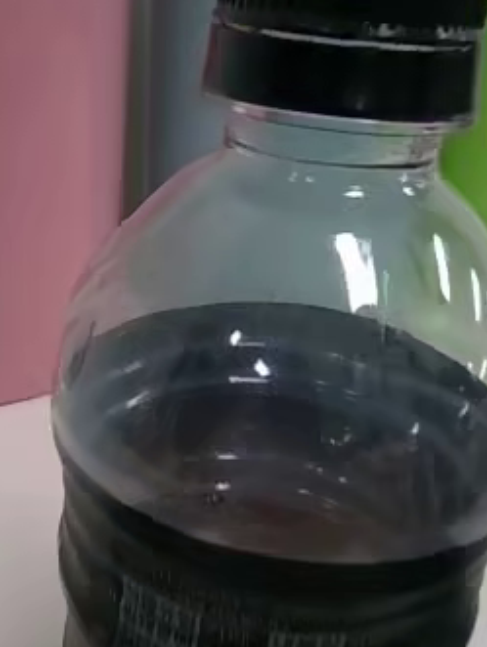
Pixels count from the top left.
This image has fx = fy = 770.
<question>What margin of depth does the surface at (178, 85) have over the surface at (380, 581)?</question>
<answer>roughly 11 inches</answer>
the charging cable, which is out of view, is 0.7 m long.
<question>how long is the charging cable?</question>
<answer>0.7 m</answer>
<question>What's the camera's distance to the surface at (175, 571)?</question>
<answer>roughly 4 inches</answer>
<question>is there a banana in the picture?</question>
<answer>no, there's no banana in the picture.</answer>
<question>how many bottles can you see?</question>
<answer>there is one bottle.</answer>
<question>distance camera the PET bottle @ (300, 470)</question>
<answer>roughly 3 inches</answer>
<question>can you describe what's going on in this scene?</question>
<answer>a clear plastic bottle with a black cap and a dark label stands on a pale surface, seen close up. behind it are areas of pink, grey-blue and bright green, and light is reflecting off the bottle's shoulder.</answer>
